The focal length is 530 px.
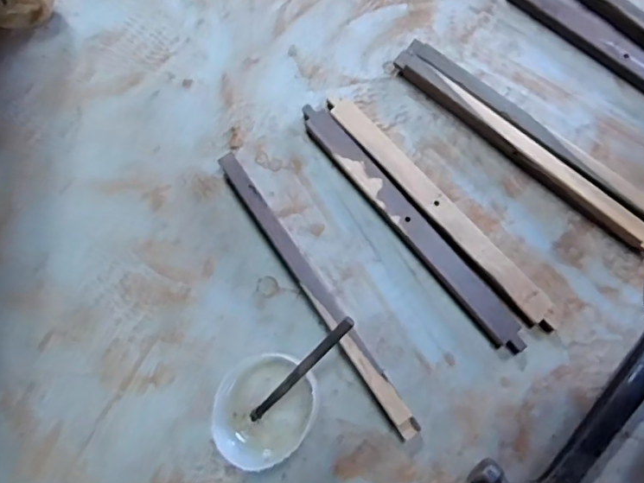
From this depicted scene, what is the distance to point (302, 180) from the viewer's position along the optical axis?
2.037 feet

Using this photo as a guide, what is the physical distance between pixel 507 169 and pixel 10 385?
592 millimetres

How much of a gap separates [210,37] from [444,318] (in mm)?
447

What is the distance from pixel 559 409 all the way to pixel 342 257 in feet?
0.902

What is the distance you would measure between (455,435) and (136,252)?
1.301 ft

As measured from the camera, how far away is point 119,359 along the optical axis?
60.3 cm

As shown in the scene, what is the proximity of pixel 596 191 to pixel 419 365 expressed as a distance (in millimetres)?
271

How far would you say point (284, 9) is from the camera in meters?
0.661

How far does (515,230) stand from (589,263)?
89 mm

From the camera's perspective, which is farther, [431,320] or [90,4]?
[90,4]

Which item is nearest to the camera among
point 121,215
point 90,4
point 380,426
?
point 380,426

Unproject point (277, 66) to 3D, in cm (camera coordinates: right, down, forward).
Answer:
(-5.4, -21.9, 65.0)

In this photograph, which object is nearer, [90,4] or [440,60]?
[440,60]

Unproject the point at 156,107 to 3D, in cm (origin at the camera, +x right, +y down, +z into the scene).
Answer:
(-20.3, -16.6, 65.5)

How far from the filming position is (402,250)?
597 mm

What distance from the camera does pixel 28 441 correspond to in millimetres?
582

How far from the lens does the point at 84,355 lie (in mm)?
607

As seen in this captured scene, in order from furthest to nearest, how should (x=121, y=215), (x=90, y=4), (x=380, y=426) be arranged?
(x=90, y=4), (x=121, y=215), (x=380, y=426)

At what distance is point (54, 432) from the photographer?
1.924 feet

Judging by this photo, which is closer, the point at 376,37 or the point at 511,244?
the point at 511,244

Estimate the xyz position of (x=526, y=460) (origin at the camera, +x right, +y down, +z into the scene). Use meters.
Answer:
(0.207, 0.220, 0.542)

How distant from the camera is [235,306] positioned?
596 millimetres

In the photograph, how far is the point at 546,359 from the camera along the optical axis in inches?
21.96
